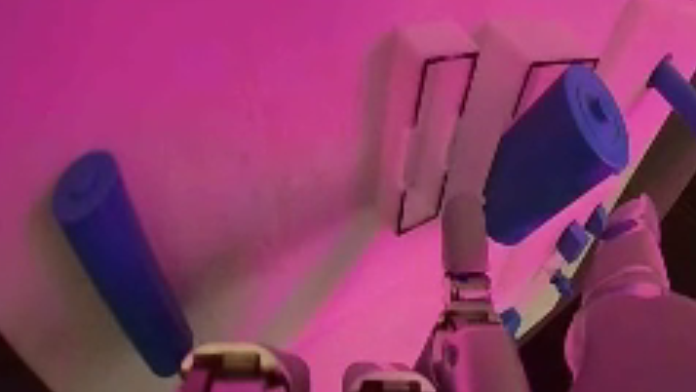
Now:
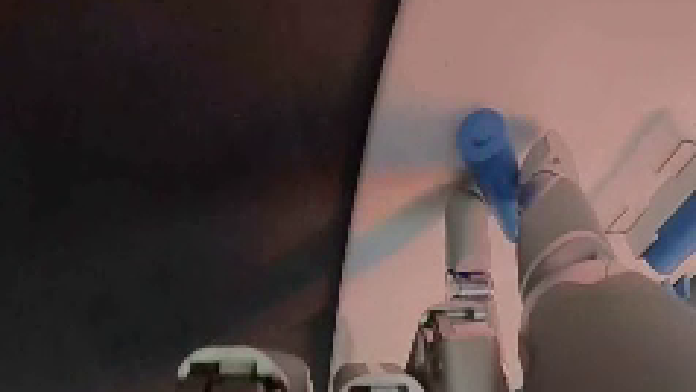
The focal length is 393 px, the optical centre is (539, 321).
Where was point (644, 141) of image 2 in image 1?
[392, 94]
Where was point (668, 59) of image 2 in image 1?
out of view
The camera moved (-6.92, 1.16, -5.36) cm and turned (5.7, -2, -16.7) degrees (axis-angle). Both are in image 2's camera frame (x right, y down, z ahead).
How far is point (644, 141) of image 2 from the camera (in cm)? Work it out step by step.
Match in image 1: (392, 94)
Lens distortion: too large to triangulate
Estimated depth ~ 16.1 cm
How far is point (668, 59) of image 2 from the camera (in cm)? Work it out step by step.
Match in image 1: out of view, so can't triangulate
Estimated depth ~ 12.7 cm
